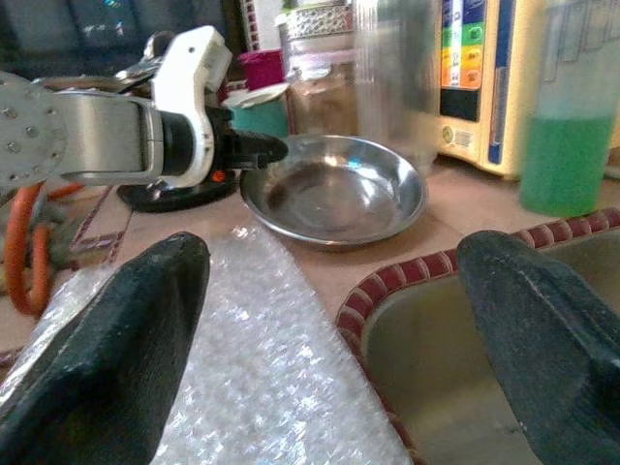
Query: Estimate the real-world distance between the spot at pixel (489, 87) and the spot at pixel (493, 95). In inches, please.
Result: It's about 0.3 in.
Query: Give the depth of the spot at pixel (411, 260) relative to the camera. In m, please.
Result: Looks like 0.290 m.
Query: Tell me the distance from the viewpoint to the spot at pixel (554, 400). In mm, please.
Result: About 65 mm.
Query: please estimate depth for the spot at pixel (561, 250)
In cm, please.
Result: I'd say 30.8 cm.
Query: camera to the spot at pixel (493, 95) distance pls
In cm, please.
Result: 35.6 cm.
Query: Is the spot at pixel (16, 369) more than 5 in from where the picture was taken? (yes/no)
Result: yes
